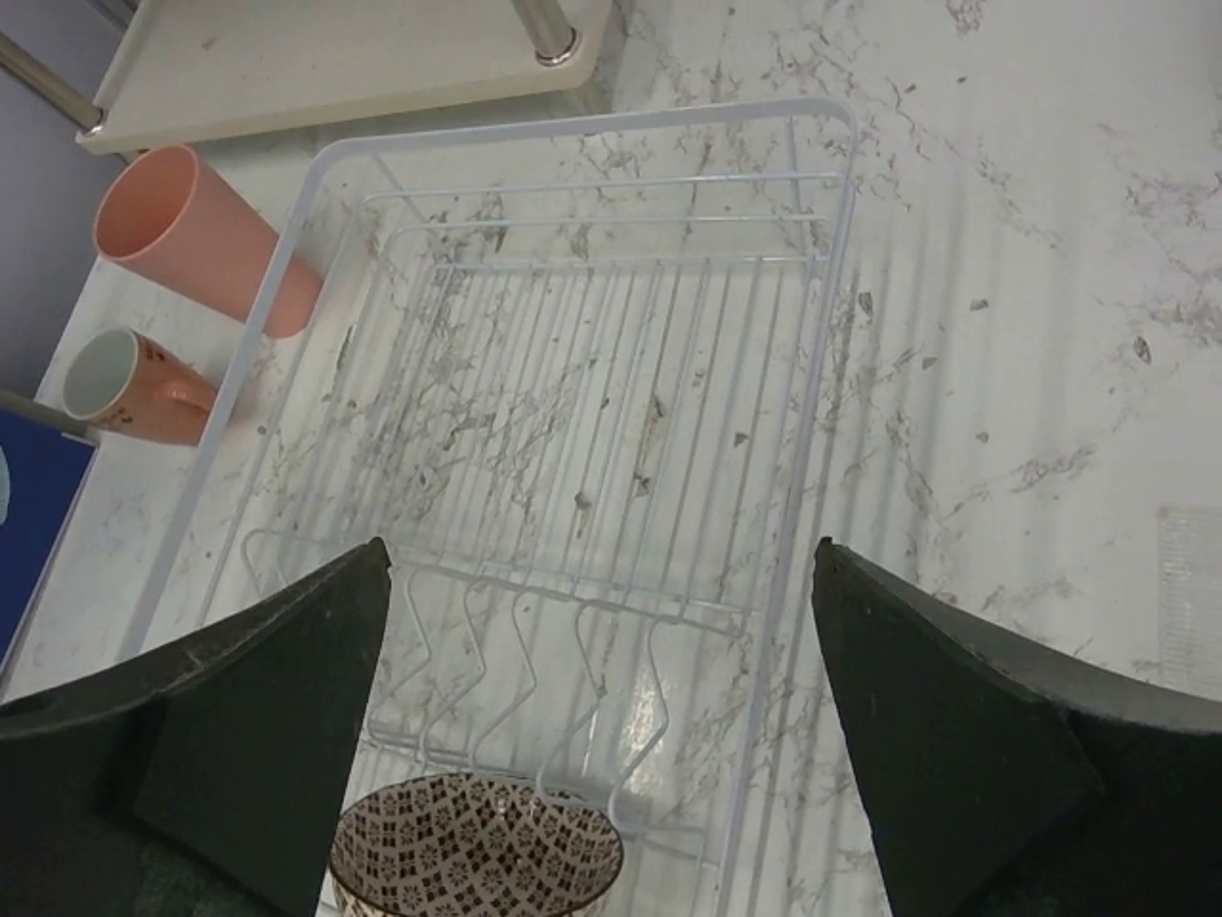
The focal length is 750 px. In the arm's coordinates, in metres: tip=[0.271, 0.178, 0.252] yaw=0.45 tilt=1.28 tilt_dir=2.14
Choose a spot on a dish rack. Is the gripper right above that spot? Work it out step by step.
Dish rack: at (545, 386)
Where the gripper would land: (789, 683)
Offset right in the picture ≈ -0.130 m
Offset up in the picture ≈ 0.182 m
Picture right, in the arm's axes = (cos(yaw), sin(yaw)) = (cos(0.45), sin(0.45)) = (0.900, 0.435)
Picture up, in the arm's axes = (-sin(yaw), cos(yaw)) = (-0.435, 0.900)
Move = offset right × picture right + offset up × picture up = -0.130 × (0.900, 0.435) + 0.182 × (-0.435, 0.900) = (-0.196, 0.107) m
Goal = tip + move = (0.271, 0.178) + (-0.196, 0.107) = (0.075, 0.285) m
Length of the move = √((-0.196)² + 0.107²) = 0.223 m
Lined up (within 0.02 m)? 0.223 ≥ 0.02, so no
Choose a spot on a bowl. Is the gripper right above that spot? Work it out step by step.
Bowl: at (451, 845)
Where the gripper would land: (789, 683)
Offset right in the picture ≈ -0.150 m
Offset up in the picture ≈ -0.069 m
Picture right, in the arm's axes = (cos(yaw), sin(yaw)) = (cos(0.45), sin(0.45)) = (0.900, 0.435)
Picture up, in the arm's axes = (-sin(yaw), cos(yaw)) = (-0.435, 0.900)
Move = offset right × picture right + offset up × picture up = -0.150 × (0.900, 0.435) + (-0.069) × (-0.435, 0.900) = (-0.105, -0.127) m
Goal = tip + move = (0.271, 0.178) + (-0.105, -0.127) = (0.166, 0.051) m
Length of the move = √((-0.105)² + (-0.127)²) = 0.165 m
Lined up (within 0.02 m)? 0.165 ≥ 0.02, so no
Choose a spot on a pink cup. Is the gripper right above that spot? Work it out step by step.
Pink cup: at (210, 243)
Where the gripper would land: (789, 683)
Offset right in the picture ≈ -0.312 m
Offset up in the picture ≈ 0.266 m
Picture right, in the arm's axes = (cos(yaw), sin(yaw)) = (cos(0.45), sin(0.45)) = (0.900, 0.435)
Picture up, in the arm's axes = (-sin(yaw), cos(yaw)) = (-0.435, 0.900)
Move = offset right × picture right + offset up × picture up = -0.312 × (0.900, 0.435) + 0.266 × (-0.435, 0.900) = (-0.397, 0.104) m
Goal = tip + move = (0.271, 0.178) + (-0.397, 0.104) = (-0.126, 0.282) m
Length of the move = √((-0.397)² + 0.104²) = 0.410 m
Lined up (within 0.02 m)? 0.410 ≥ 0.02, so no
